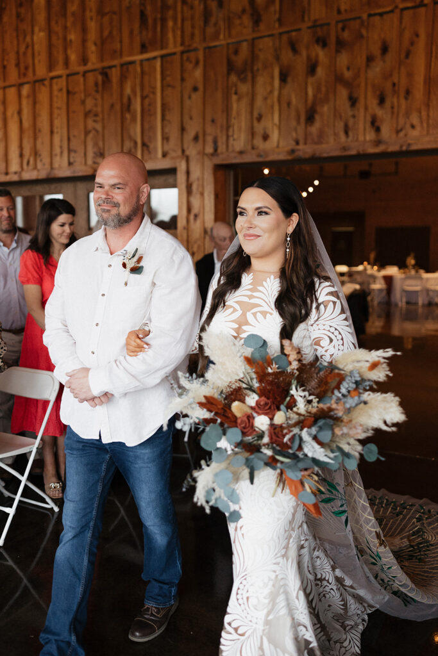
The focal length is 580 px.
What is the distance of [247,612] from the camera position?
6.32 feet

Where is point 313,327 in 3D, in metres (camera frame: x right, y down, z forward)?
(0.35, 0.00, 2.14)

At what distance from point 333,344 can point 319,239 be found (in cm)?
52

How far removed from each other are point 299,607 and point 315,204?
69.1ft

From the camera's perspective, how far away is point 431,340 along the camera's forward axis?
1015cm

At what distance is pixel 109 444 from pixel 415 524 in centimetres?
205

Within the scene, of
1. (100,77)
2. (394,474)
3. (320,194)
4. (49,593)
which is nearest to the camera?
(49,593)

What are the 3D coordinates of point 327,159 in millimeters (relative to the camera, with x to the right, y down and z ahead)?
(1214, -1886, 6527)

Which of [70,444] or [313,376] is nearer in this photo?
[313,376]

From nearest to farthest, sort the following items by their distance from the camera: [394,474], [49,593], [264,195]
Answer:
[264,195], [49,593], [394,474]

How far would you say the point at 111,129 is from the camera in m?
7.78

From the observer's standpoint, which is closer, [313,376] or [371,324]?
[313,376]

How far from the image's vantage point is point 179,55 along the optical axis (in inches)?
281

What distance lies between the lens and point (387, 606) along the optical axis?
2.67 meters

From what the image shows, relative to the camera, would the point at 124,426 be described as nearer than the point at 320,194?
Yes

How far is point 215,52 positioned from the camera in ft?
22.7

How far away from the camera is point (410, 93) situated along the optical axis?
5.87 meters

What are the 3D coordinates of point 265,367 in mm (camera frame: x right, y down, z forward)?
(146, 123, 1813)

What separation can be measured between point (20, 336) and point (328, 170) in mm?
16773

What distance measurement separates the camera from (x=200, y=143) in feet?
23.3

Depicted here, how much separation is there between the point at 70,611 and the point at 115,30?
24.5 ft

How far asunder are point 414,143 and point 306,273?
4.32m

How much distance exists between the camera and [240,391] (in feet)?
5.95
